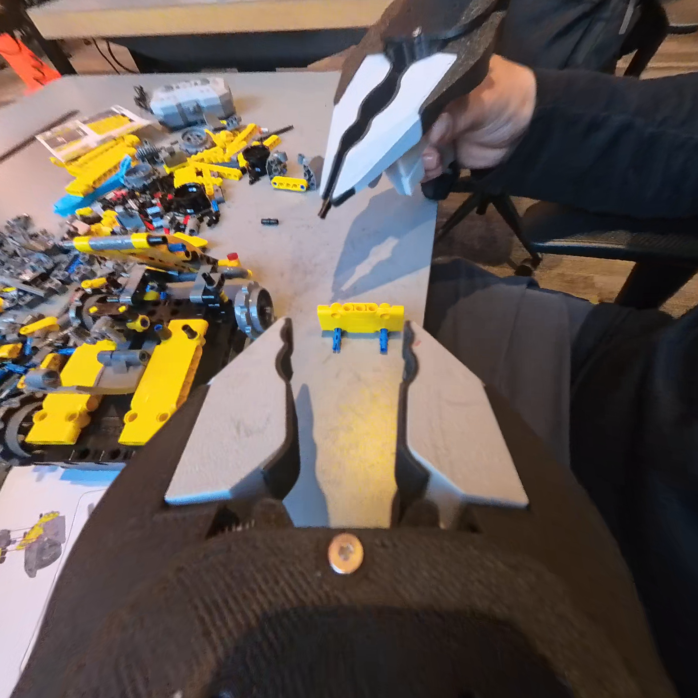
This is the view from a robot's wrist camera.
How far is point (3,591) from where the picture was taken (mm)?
142 mm
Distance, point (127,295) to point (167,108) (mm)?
353 mm
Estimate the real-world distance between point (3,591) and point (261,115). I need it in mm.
528 mm
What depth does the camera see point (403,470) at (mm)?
74 mm
